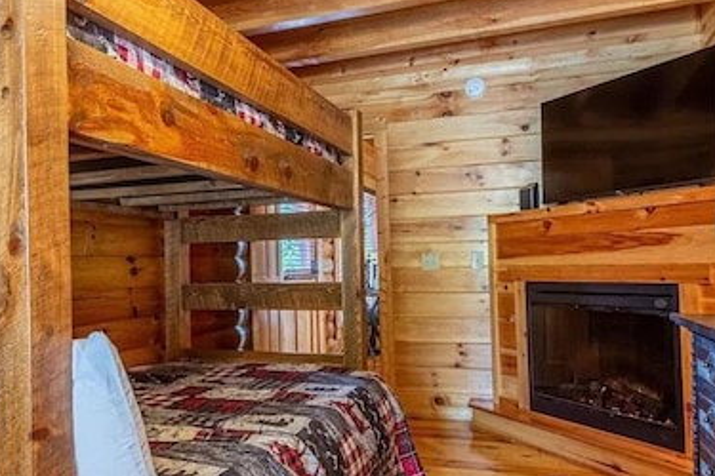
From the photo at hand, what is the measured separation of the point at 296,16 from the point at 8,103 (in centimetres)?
219

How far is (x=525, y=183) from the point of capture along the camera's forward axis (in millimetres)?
3628

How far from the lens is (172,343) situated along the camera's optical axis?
309 centimetres

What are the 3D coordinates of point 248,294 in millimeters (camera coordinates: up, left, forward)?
(-286, 555, 2843)

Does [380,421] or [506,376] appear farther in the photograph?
[506,376]

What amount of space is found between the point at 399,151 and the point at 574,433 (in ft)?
6.64

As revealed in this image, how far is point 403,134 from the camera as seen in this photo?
3.90m

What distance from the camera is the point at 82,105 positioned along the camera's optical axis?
3.23 ft

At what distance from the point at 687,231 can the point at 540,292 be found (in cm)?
81

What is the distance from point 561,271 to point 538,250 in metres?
0.19

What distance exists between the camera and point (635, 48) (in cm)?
345

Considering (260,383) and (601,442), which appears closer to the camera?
(260,383)

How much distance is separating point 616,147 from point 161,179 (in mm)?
2231

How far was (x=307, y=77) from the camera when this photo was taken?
13.5ft

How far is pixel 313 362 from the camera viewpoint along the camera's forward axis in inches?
115

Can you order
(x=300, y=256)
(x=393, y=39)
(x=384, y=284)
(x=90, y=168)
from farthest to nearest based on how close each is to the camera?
1. (x=300, y=256)
2. (x=384, y=284)
3. (x=393, y=39)
4. (x=90, y=168)

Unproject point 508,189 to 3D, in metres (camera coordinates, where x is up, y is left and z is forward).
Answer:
(0.30, -0.94, 3.67)

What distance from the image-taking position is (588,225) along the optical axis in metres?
2.93

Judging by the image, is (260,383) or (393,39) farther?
(393,39)

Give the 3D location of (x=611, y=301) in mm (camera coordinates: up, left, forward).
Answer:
(-313, -1219, 2831)

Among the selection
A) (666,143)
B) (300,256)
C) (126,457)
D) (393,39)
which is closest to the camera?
(126,457)

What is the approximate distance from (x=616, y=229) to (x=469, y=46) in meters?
1.59

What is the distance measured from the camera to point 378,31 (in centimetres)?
332
